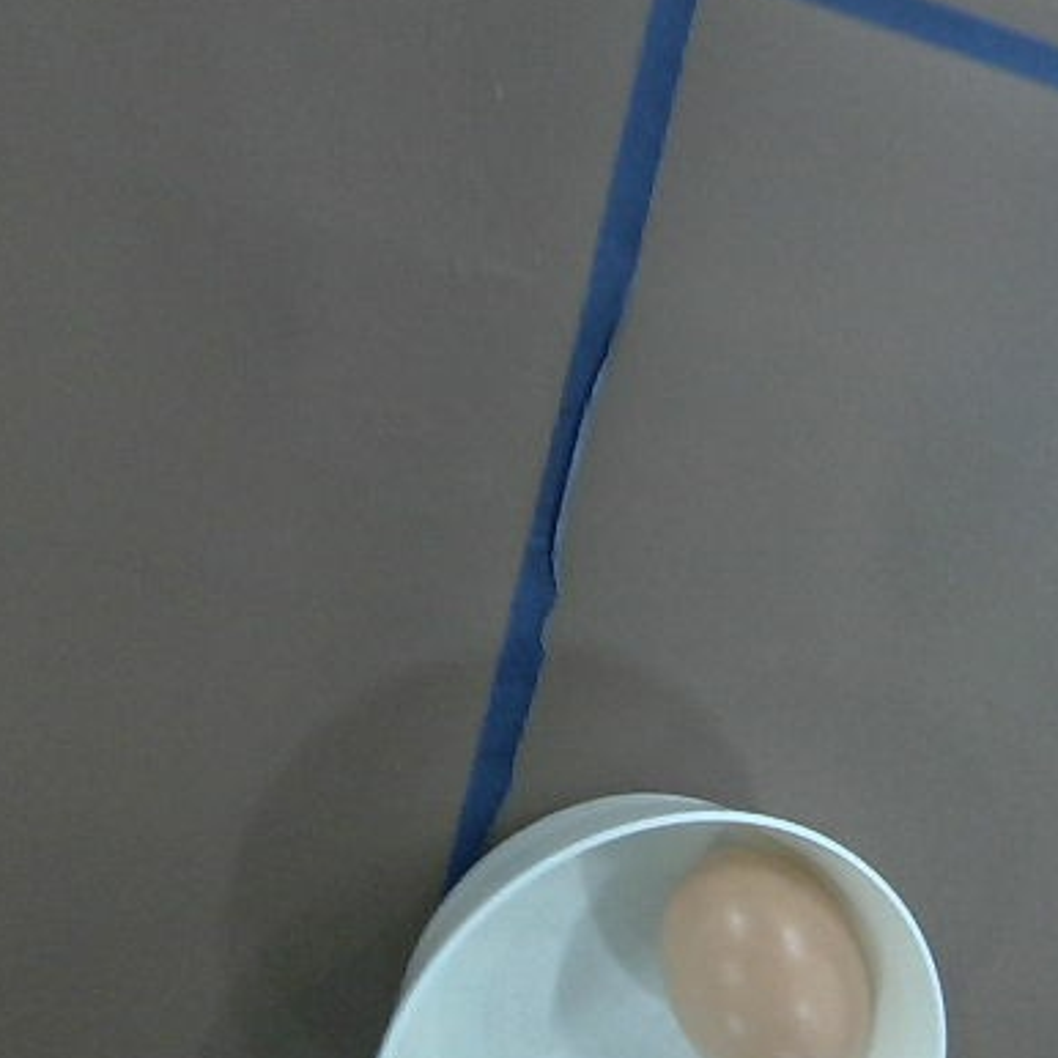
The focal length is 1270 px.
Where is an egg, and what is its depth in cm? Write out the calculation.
Location: (760, 952)
Opposite edges: (670, 1002), (857, 940)
Span in the image = sqrt((857 - 670)**2 + (1002 - 940)**2) = 197 px
Actual span ~ 4.3 cm
Distance = focal length * actual span / span in the image = 1270 * 4.3 / 197 = 27.7 cm
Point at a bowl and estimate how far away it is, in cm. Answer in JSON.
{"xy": [535, 1048], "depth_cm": 28.6}
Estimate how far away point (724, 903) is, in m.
0.277
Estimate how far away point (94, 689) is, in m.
0.254
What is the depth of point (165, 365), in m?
0.252
